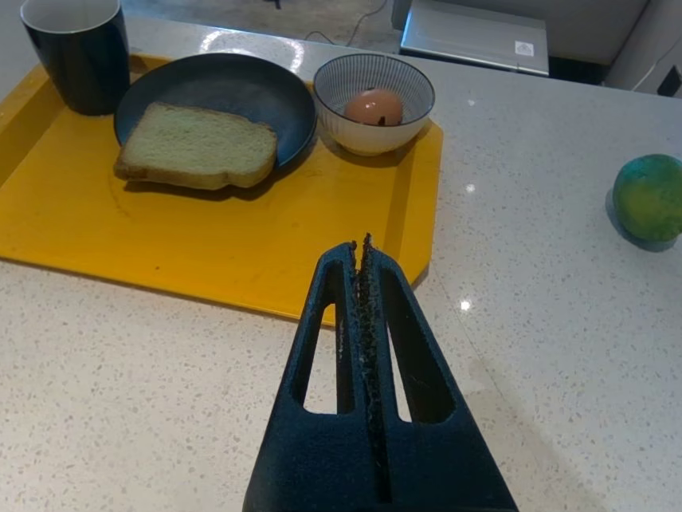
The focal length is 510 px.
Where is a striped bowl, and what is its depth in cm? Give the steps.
Pixel: (355, 72)
Endpoints: (318, 112), (434, 91)
Size in pixels = √((434 - 318)² + (112 - 91)²) = 118 px
True size ≈ 11.3 cm
Distance from the camera = focal length · true size / size in pixels = 510 · 11.3 / 118 = 48.8 cm
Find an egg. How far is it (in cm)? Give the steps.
Pixel: (373, 108)
Endpoints: (346, 107), (402, 107)
Size in pixels = 402 - 346 = 56 px
True size ≈ 5.5 cm
Distance from the camera = focal length · true size / size in pixels = 510 · 5.5 / 56 = 50.1 cm
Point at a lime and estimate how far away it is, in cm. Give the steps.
Pixel: (656, 186)
Endpoints: (654, 154), (654, 241)
Size in pixels = 241 - 154 = 87 px
True size ≈ 7.6 cm
Distance from the camera = focal length · true size / size in pixels = 510 · 7.6 / 87 = 44.6 cm
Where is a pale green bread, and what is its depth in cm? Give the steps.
Pixel: (199, 148)
Endpoints: (128, 139), (275, 158)
Size in pixels = √((275 - 128)² + (158 - 139)²) = 148 px
True size ≈ 13.7 cm
Distance from the camera = focal length · true size / size in pixels = 510 · 13.7 / 148 = 47.2 cm
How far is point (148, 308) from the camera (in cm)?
40.3
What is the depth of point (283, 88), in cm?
54.1
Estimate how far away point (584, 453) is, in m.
0.353
